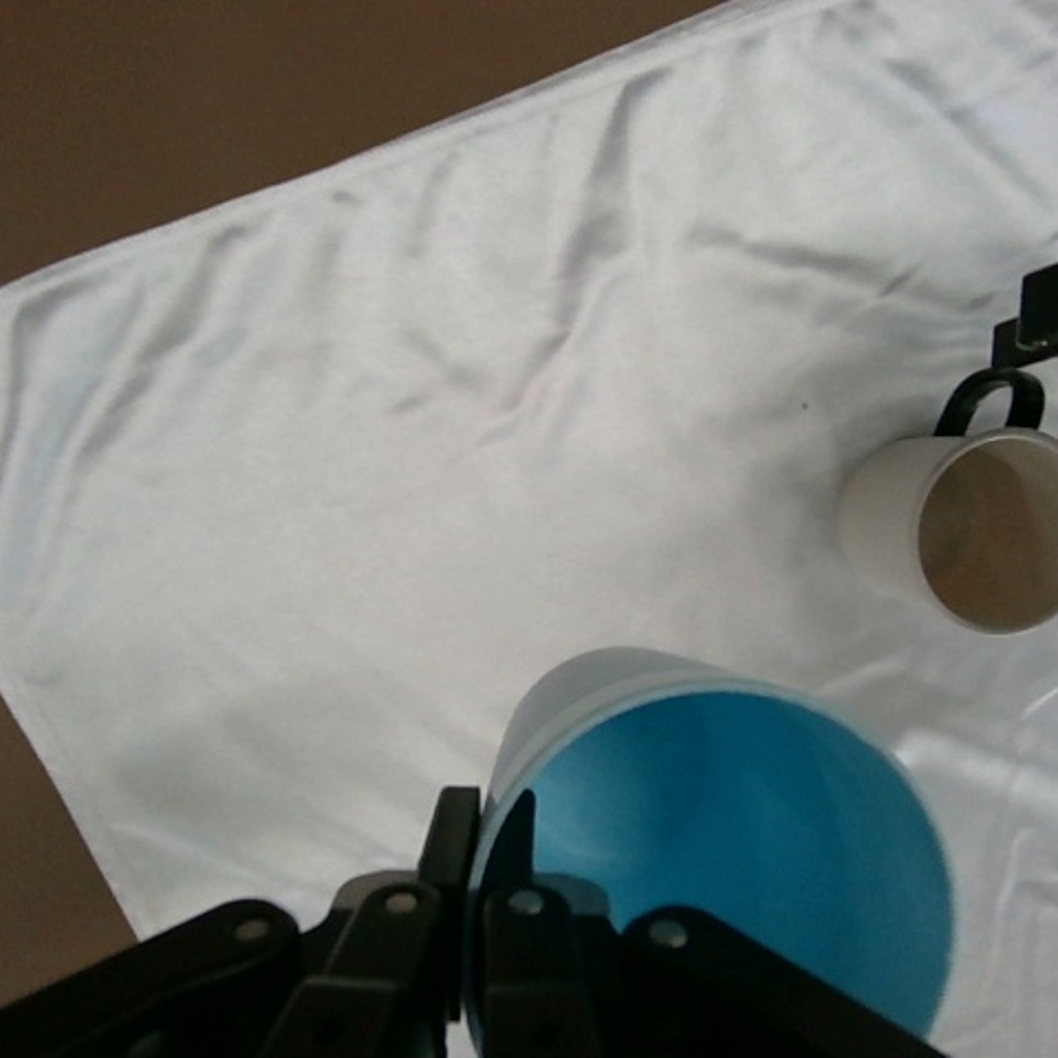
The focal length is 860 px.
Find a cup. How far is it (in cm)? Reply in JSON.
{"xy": [979, 527], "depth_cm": 46.0}
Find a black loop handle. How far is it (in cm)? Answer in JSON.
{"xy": [1028, 397], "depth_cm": 40.5}
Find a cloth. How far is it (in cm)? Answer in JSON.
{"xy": [283, 474], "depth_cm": 43.5}
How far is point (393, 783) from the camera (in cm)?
45.9
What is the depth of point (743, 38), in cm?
43.1
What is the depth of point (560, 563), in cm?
45.3
